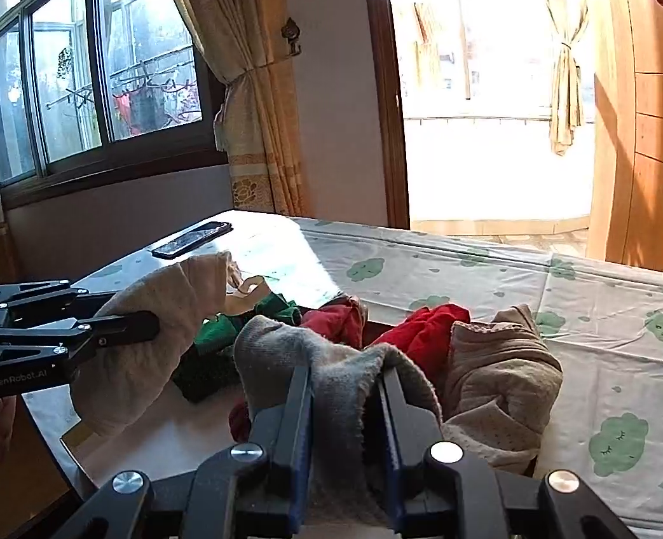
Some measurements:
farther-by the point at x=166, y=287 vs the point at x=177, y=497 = 16.0 centimetres.
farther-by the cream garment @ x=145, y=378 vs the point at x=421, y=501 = 15.9 centimetres.
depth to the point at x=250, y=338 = 14.1 centimetres.
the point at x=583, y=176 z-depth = 238.6 centimetres.
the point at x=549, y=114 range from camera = 229.9 centimetres.
